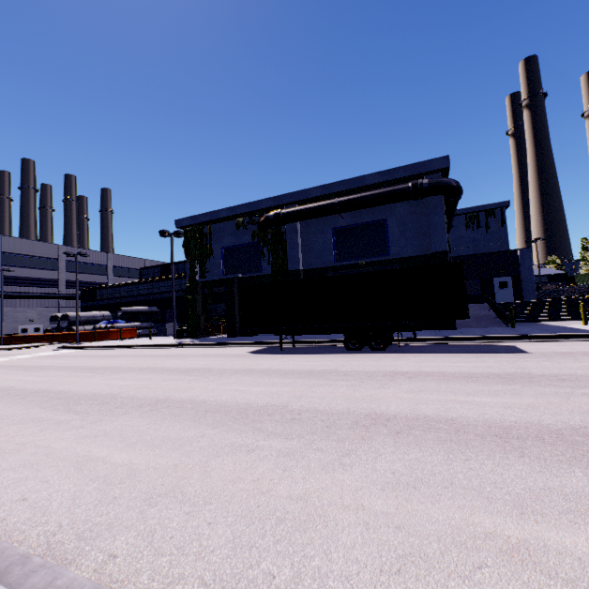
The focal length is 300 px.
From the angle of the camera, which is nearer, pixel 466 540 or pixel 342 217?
pixel 466 540

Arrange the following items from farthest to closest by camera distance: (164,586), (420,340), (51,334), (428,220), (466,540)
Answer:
(51,334) > (428,220) > (420,340) > (466,540) > (164,586)

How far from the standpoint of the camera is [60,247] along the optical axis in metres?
48.2

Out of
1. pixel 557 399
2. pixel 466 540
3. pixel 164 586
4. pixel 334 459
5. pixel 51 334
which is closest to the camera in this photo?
pixel 164 586

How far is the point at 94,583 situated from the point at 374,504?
2293 mm

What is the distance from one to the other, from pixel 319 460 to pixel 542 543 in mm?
2182

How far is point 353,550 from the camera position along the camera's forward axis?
7.69 feet

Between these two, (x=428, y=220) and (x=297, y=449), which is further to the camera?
(x=428, y=220)

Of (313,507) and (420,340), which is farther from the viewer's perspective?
(420,340)

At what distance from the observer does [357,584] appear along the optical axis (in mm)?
2048

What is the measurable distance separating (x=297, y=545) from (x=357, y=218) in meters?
20.9

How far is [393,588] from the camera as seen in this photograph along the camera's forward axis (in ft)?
6.57

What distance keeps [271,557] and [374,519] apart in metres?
0.95

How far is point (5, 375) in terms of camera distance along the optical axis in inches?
512

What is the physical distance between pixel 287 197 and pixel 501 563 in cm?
2238

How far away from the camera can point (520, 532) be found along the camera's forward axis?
2.41m

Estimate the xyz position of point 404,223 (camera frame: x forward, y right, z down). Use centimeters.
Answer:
(2012, 743, -478)

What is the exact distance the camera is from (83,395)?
27.2ft

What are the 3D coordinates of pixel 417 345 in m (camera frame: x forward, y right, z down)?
(14.21, 5.86, 2.41)

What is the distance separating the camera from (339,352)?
538 inches

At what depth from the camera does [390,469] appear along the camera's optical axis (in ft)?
11.4

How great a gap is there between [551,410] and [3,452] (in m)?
8.79

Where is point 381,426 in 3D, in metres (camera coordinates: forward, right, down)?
(4.76, 1.38, 2.09)
